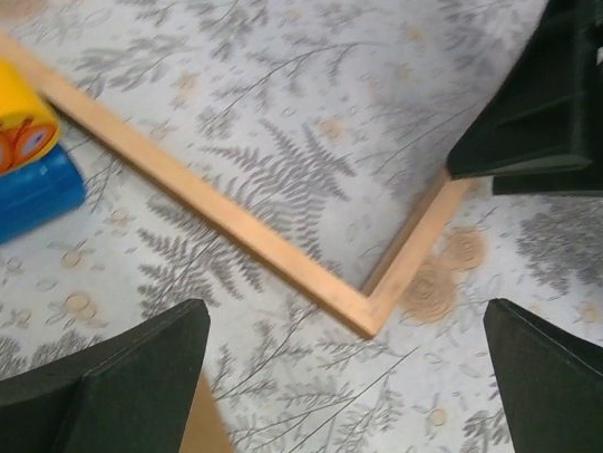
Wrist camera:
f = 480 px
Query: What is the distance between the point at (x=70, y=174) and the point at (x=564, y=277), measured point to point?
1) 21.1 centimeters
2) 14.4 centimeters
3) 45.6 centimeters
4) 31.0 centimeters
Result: 4
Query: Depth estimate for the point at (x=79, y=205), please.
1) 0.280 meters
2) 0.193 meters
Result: 1
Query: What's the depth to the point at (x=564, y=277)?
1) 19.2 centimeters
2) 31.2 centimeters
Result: 2
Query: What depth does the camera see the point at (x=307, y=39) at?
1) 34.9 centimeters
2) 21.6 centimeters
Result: 1
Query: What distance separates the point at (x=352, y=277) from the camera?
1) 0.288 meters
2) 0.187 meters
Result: 1
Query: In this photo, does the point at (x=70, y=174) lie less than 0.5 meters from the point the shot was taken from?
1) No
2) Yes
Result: 2
